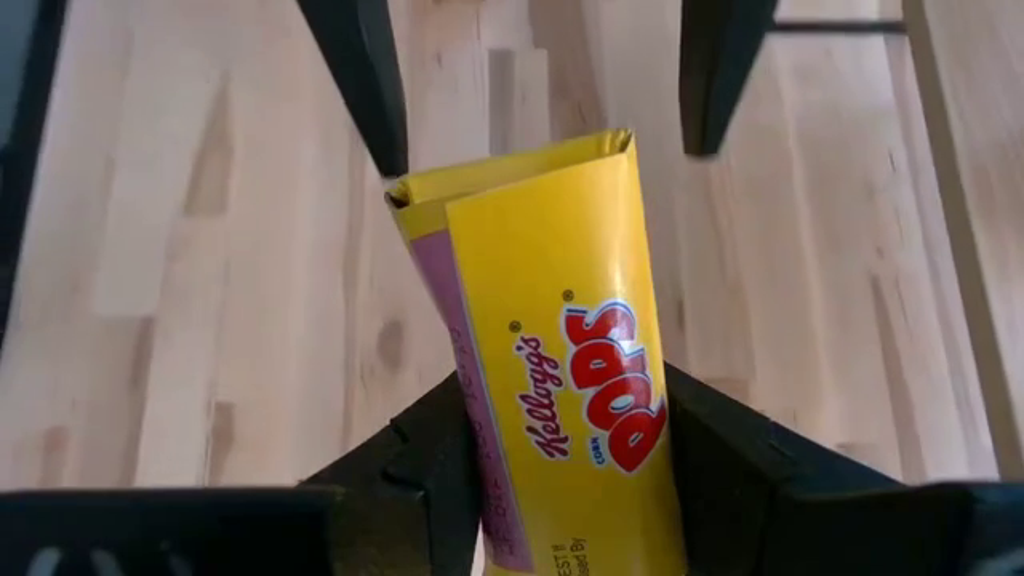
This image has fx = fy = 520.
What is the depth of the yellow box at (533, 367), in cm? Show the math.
Physical size: about 3.0 cm
Edges: (460, 377), (660, 350)
Size in pixels = sqrt((660 - 460)^2 + (377 - 350)^2) = 202 px
Distance from the camera = focal length * physical size / size in pixels = 520 * 3.0 / 202 = 7.7 cm
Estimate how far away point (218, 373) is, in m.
0.335
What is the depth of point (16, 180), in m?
0.358
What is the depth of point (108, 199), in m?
0.358
